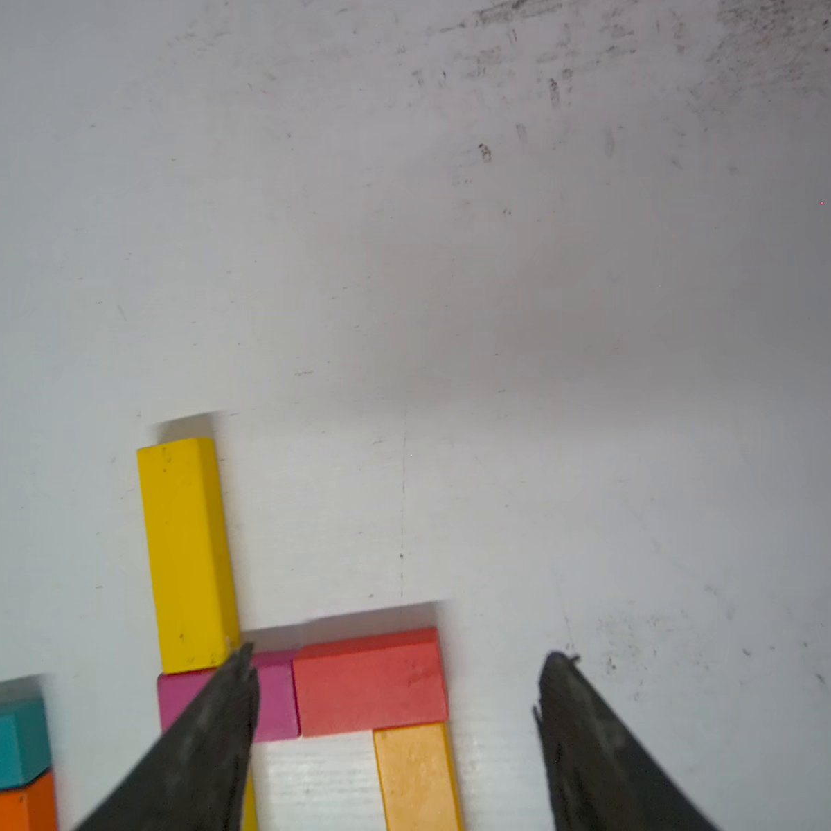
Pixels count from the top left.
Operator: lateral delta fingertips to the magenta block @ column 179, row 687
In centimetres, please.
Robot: Left by 9.1 centimeters
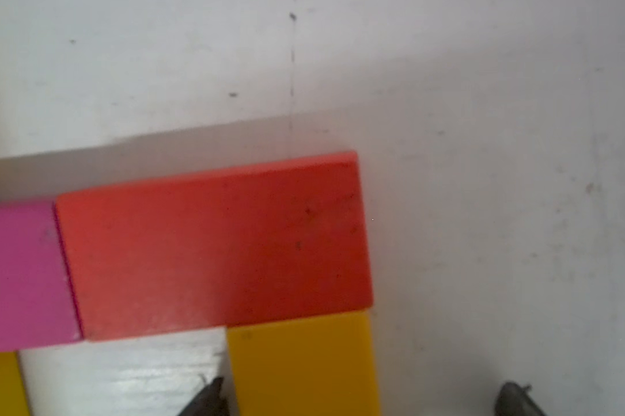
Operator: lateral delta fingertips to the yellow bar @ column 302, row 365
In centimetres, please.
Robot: Left by 1.5 centimeters
